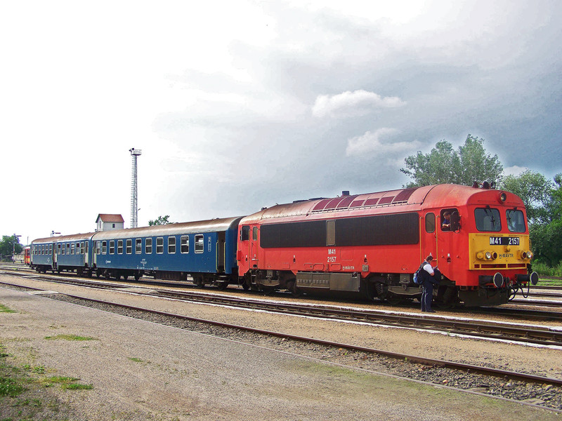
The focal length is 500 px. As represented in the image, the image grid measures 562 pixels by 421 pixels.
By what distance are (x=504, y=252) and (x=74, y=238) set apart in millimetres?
35503

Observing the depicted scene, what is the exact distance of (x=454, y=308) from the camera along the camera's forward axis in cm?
1532

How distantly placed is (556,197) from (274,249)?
1653 inches

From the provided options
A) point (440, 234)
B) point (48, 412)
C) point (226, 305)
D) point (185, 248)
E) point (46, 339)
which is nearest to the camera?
point (48, 412)

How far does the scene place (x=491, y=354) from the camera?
8930 millimetres

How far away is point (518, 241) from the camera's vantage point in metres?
15.0

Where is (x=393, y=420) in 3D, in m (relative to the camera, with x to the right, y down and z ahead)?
(1.26, 2.36, 5.59)

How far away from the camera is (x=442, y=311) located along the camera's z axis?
587 inches

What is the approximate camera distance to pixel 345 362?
8680 millimetres

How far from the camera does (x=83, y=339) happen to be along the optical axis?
10.7 metres

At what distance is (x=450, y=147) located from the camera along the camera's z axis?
184ft

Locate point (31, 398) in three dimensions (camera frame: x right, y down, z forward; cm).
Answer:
(-313, 237, 625)

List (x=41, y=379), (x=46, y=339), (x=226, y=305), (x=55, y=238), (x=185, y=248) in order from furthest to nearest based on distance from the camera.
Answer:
1. (x=55, y=238)
2. (x=185, y=248)
3. (x=226, y=305)
4. (x=46, y=339)
5. (x=41, y=379)

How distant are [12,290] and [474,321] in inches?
894

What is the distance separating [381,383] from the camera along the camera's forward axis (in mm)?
7199

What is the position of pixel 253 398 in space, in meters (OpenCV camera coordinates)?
(-0.35, 2.43, 6.43)

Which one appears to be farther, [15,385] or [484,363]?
[484,363]

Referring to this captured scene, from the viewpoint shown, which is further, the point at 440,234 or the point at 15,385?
the point at 440,234

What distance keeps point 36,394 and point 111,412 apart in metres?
1.36

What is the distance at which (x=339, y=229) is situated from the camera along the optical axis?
17516mm

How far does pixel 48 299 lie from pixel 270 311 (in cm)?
988

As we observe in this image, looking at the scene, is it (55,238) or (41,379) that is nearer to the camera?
(41,379)

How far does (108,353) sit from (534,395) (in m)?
7.03
